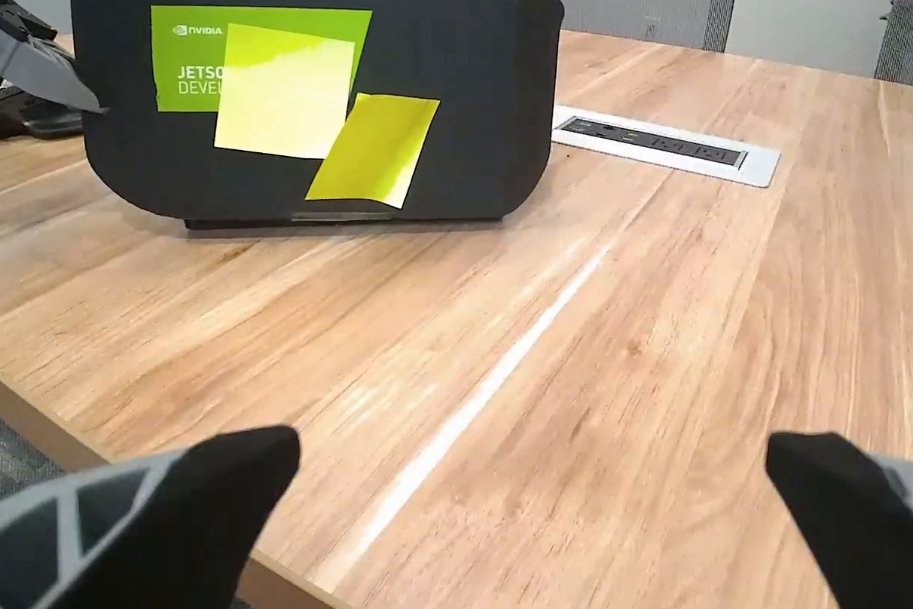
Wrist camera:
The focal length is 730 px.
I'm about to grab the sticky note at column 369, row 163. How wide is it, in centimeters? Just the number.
5.3
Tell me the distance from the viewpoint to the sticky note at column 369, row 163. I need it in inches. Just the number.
18.5
